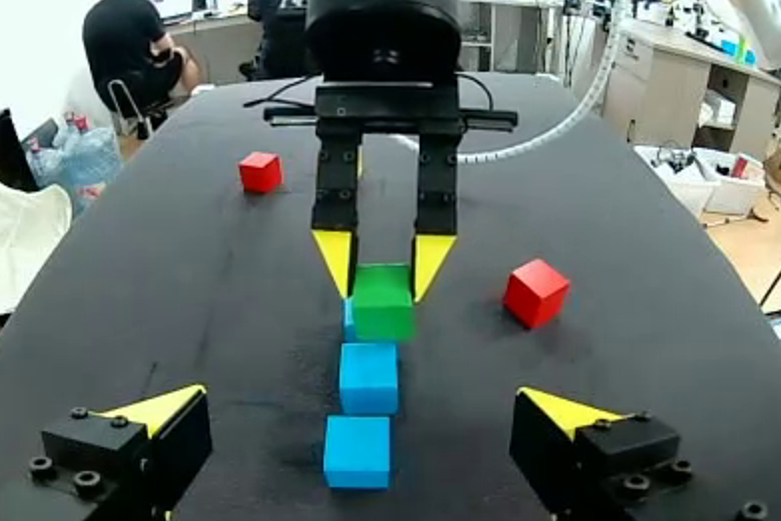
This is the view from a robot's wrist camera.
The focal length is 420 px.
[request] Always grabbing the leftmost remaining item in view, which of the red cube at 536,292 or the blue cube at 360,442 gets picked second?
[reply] the red cube
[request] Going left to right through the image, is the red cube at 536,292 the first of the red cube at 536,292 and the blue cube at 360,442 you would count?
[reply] no
